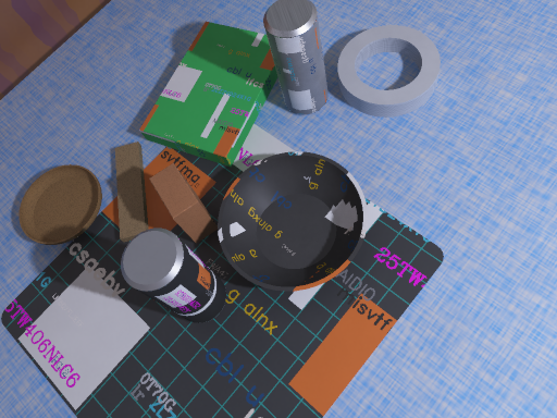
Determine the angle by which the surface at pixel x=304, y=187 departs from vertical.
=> 44 degrees
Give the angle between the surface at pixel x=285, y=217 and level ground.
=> 0 degrees
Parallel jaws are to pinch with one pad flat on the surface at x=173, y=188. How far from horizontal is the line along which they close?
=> 90 degrees
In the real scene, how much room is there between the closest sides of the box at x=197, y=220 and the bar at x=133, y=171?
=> 33 millimetres
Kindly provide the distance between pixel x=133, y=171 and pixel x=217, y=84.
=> 146 millimetres
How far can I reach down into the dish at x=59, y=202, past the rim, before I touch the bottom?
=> 13 millimetres
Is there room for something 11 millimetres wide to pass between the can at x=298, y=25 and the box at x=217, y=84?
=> yes
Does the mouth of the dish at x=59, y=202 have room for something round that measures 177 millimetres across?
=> no
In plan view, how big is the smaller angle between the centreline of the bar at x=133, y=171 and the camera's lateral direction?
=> 79 degrees
